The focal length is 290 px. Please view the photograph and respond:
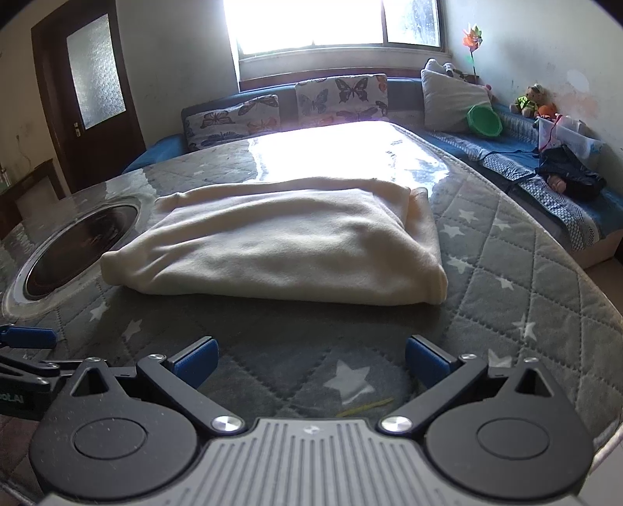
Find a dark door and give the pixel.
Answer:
[90,78]

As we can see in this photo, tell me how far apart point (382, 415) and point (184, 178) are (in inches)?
18.39

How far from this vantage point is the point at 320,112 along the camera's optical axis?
163.1 cm

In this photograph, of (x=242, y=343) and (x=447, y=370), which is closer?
(x=447, y=370)

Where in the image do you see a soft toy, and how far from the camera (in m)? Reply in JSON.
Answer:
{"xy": [529, 101], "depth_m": 1.333}

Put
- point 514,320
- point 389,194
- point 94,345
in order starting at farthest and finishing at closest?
point 389,194 > point 94,345 > point 514,320

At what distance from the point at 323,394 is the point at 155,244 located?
0.191 metres

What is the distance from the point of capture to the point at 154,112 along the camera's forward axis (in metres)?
1.607

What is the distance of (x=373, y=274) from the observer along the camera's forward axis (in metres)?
0.182

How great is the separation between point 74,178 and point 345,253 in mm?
2739

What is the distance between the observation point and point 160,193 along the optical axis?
410mm

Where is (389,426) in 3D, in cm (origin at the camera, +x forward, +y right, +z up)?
(5.5, 1.7, -3.5)

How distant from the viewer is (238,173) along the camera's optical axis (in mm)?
417

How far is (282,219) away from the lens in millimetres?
241

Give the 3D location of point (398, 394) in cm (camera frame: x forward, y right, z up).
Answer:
(13.5, 4.5, -6.5)

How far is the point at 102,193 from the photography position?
0.493m

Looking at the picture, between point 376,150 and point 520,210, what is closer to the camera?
point 520,210

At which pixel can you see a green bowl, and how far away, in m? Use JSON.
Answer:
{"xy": [485, 120], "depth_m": 1.499}

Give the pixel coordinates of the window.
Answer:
(311,27)

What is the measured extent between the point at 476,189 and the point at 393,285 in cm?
22.4

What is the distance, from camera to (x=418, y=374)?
0.116 m
